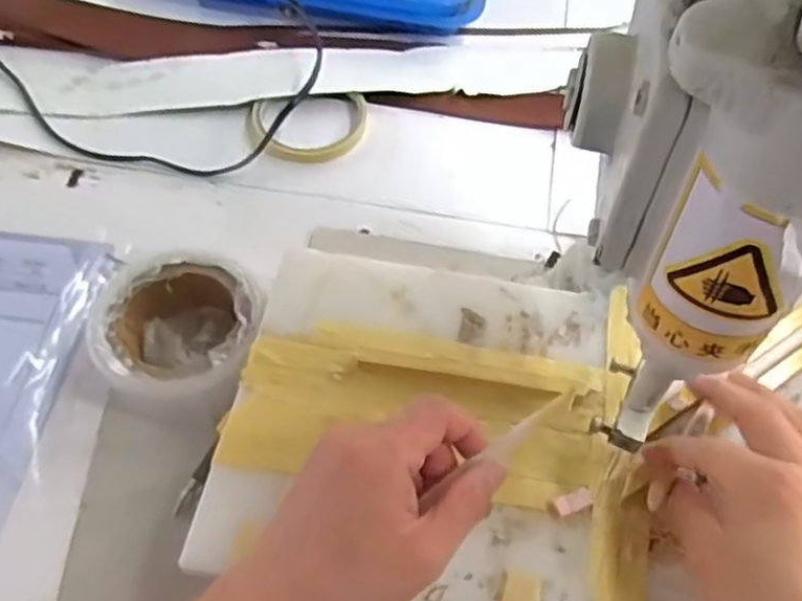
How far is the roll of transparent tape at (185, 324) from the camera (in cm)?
48.7
